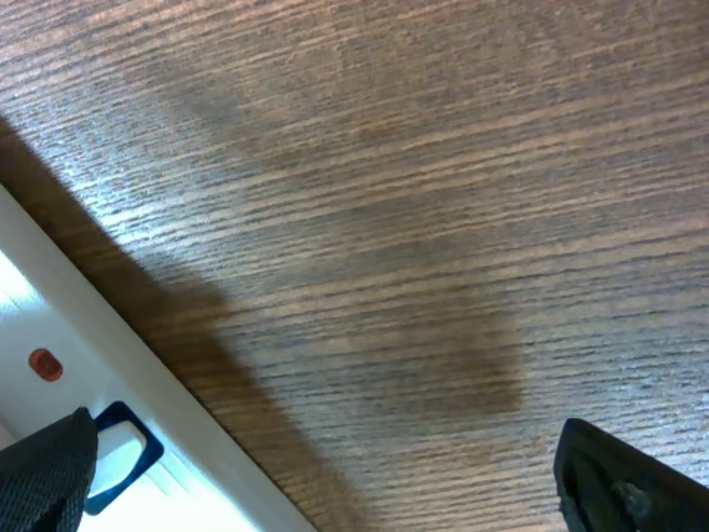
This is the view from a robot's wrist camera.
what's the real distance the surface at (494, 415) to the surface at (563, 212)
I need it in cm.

Approximately 4.8 cm

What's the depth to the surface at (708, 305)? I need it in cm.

Approximately 10.4 cm

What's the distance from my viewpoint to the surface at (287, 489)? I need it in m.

Approximately 0.119 m

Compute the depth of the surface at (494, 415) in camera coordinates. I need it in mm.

Approximately 112 mm

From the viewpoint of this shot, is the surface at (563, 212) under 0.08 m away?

No

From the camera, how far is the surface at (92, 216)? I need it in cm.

Approximately 11.1 cm

